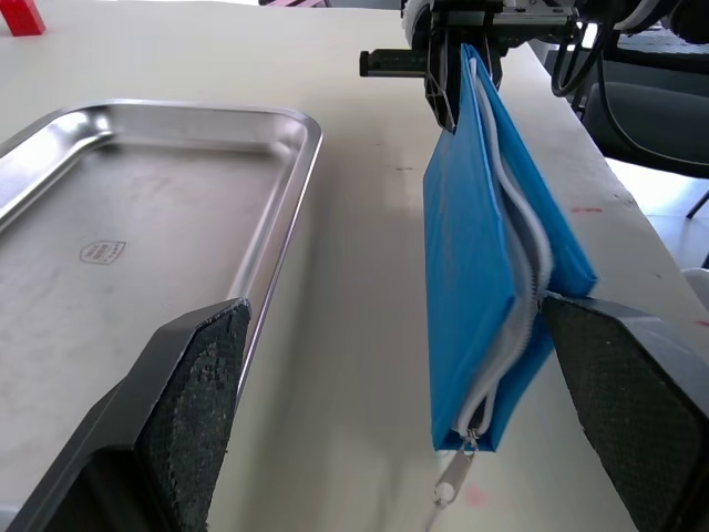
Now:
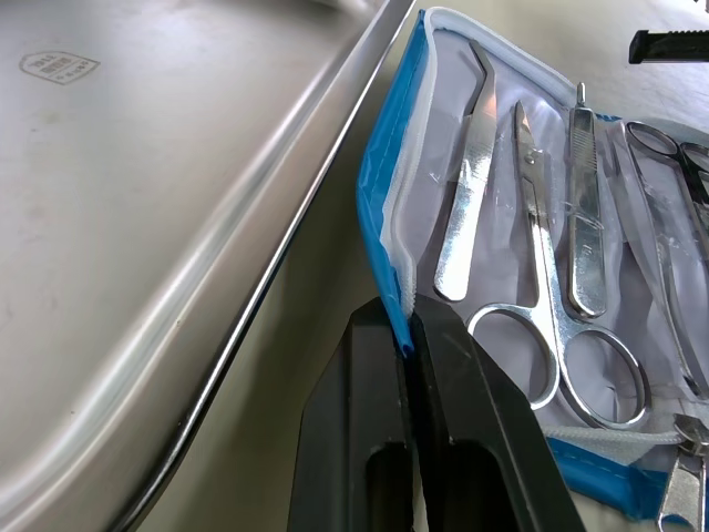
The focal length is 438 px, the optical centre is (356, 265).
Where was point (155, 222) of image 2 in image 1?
hidden
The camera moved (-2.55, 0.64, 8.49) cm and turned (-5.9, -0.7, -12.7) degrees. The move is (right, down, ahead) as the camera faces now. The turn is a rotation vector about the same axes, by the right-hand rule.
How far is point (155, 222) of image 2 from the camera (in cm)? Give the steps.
In image 1: hidden, so can't triangulate
Estimated depth ≈ 11.4 cm
